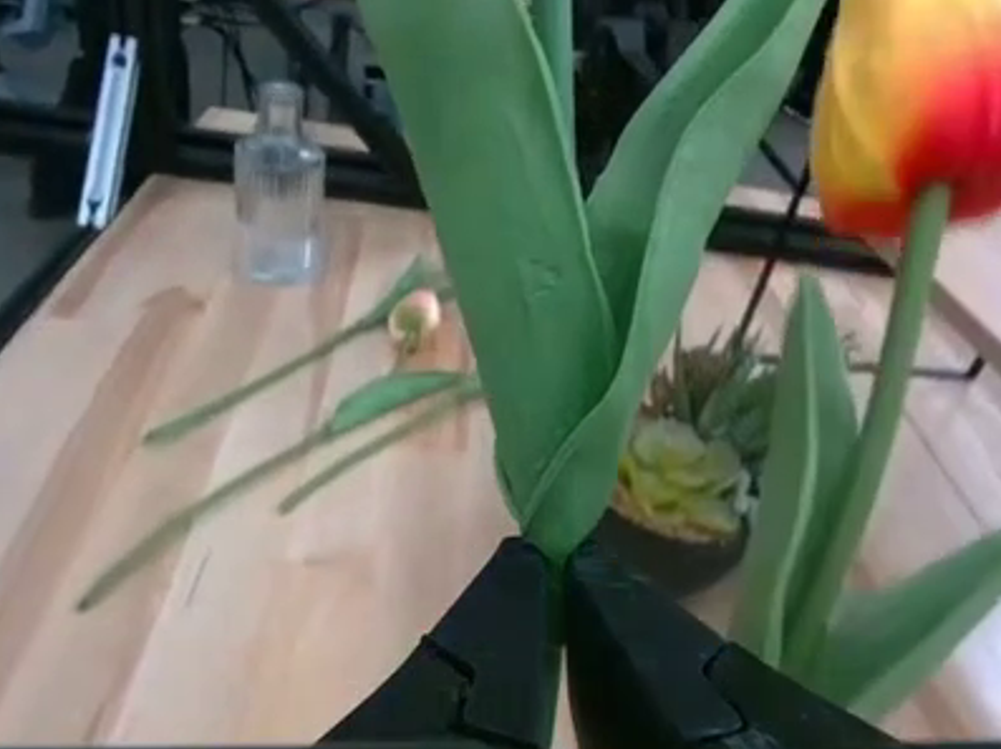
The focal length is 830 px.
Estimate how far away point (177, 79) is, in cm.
65.7
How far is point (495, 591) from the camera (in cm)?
8.8
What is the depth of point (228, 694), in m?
0.326
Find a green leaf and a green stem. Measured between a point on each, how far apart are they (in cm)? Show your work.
Green leaf: pixel (455, 44), depth ~ 9.8 cm
Green stem: pixel (442, 409), depth ~ 49.4 cm
Offset across the image ~ 3.7 cm
Depth offset = 49.4 - 9.8 = 39.6 cm
Distance = sqrt(offset across the image**2 + depth offset**2) = sqrt(3.7**2 + 39.6**2) = 39.8 cm
